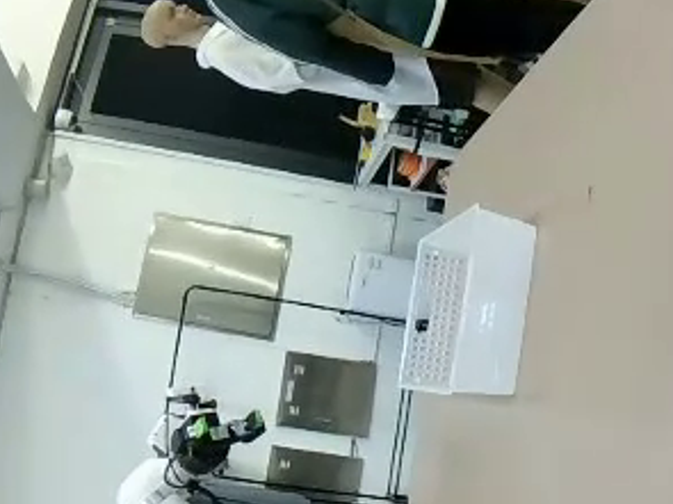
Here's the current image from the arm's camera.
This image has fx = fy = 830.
Which is closer to the camera if you compare the surface at (667, 192) and the surface at (327, 379)?
The surface at (667, 192).
Which is closer to the camera if you compare the surface at (331, 377) and the surface at (569, 44)?
The surface at (569, 44).
the surface at (359, 457) further than 6 ft from cam
Answer yes or no.
Yes.
Work out how far the surface at (569, 44) is from the surface at (359, 457). Give it in feet.
11.9 ft.
Guess how far the surface at (67, 500) is from the lens. Give it in feet.
13.1 ft.
What depth would a depth sensor at the camera report for the surface at (320, 247), in feet?
15.0 ft.
